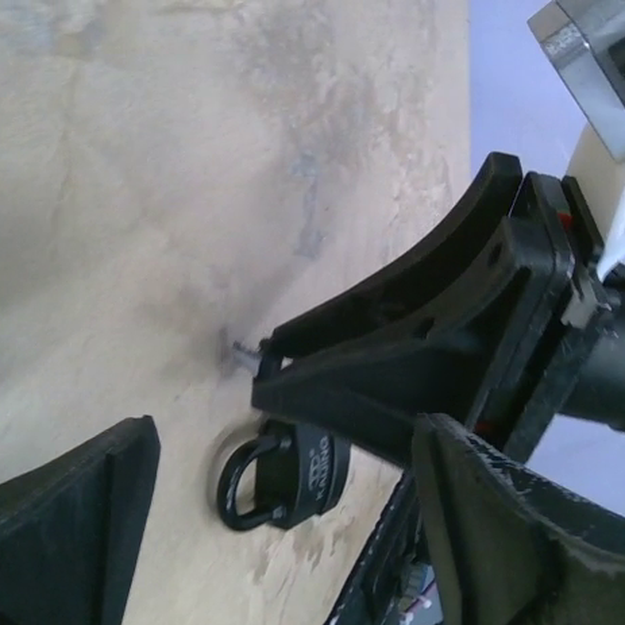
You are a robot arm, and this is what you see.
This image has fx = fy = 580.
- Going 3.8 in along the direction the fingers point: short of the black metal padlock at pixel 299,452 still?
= No.
